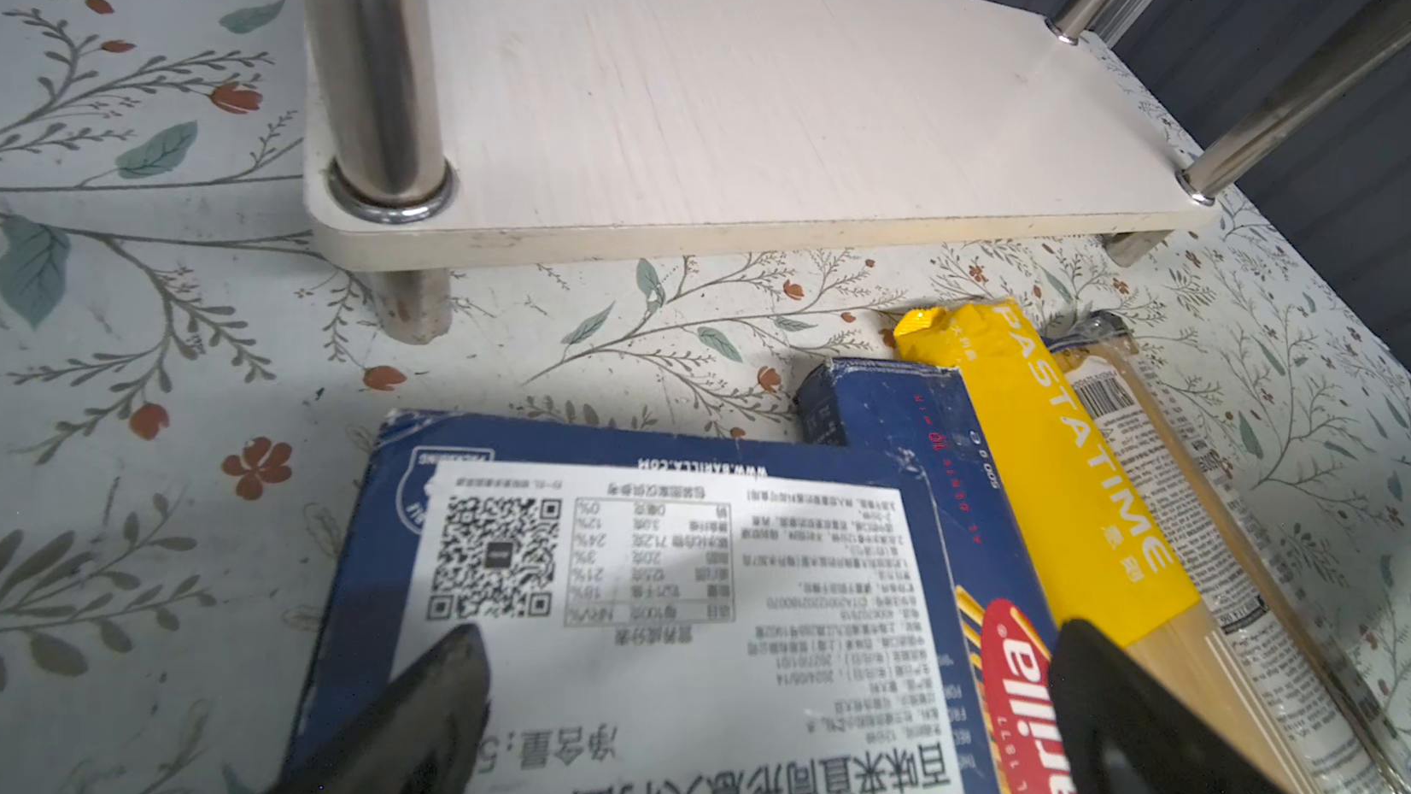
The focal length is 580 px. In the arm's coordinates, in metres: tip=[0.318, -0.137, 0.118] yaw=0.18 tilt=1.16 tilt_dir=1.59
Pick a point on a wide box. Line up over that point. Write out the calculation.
Wide box: pixel (658, 612)
Where the gripper would land: (713, 688)
Gap right in the image ≈ -0.013 m
Gap up in the image ≈ 0.013 m
Image right, in the arm's axes = (cos(yaw), sin(yaw)) = (cos(0.18), sin(0.18)) = (0.984, 0.179)
Image up, in the arm's axes = (-sin(yaw), cos(yaw)) = (-0.179, 0.984)
Move = gap right * image right + gap up * image up = -0.013 * (0.984, 0.179) + 0.013 * (-0.179, 0.984) = (-0.015, 0.010) m
New position = tip + move = (0.318, -0.137) + (-0.015, 0.010) = (0.303, -0.127) m
Distance to move = sqrt((-0.015)^2 + 0.010^2) = 0.018 m
Lined up to begin with (within 0.02 m)? 0.018 < 0.02, so yes
